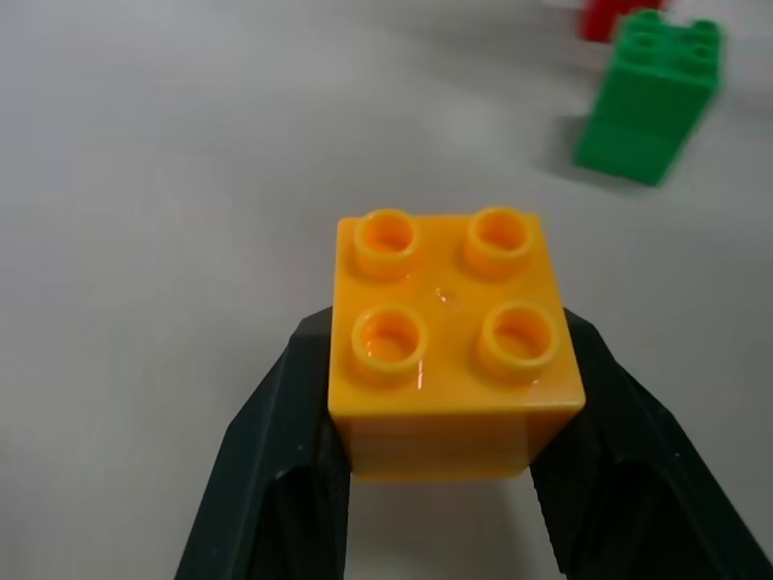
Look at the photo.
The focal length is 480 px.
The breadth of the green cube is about 2.9 cm.
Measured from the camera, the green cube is 13.4 cm away.
